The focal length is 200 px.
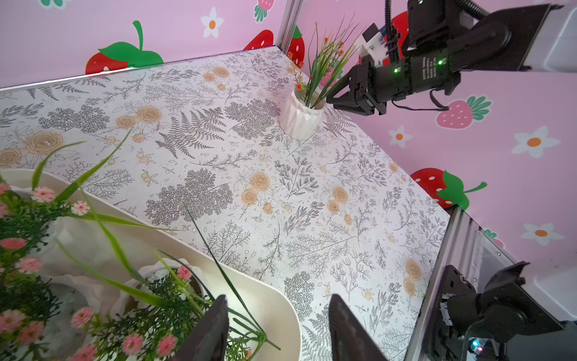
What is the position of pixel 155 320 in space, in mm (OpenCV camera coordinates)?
(-93, 92, 148)

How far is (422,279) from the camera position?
40.4cm

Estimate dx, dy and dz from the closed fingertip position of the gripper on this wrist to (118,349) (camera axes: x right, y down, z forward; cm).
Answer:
(-10.9, 5.1, 3.9)

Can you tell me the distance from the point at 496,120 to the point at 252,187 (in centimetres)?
54.6

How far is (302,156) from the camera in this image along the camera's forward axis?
451 mm

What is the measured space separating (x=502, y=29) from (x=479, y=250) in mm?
484

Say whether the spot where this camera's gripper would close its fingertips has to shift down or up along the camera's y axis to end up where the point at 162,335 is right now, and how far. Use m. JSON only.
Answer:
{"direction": "down", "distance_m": 0.040}

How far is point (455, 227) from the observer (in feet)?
1.683

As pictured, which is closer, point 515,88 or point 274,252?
point 274,252

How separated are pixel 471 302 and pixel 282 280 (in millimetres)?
329

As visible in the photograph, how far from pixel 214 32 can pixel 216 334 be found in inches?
24.38

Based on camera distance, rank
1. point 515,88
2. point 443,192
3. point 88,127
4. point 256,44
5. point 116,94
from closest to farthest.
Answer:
point 88,127 → point 116,94 → point 515,88 → point 443,192 → point 256,44

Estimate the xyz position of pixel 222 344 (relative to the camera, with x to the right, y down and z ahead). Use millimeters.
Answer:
(-24, 60, 82)

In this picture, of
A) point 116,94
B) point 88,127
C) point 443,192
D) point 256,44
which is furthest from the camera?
point 256,44

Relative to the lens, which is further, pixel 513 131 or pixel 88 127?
pixel 513 131

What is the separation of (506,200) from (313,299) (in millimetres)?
539

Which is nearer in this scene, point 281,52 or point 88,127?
point 88,127

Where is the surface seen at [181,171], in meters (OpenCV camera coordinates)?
(-0.171, -0.024, 0.343)

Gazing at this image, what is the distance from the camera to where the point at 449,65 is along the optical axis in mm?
274

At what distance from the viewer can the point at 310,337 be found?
289mm

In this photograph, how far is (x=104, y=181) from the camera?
11.75 inches

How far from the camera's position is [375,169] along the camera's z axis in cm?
51.0

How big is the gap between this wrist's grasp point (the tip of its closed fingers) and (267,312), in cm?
20.7

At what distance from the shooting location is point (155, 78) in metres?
0.423

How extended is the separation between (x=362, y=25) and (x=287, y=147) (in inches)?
14.89

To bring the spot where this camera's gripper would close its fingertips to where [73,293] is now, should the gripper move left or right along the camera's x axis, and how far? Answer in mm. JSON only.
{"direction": "left", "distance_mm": 185}

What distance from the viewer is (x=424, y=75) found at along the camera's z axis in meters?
0.297
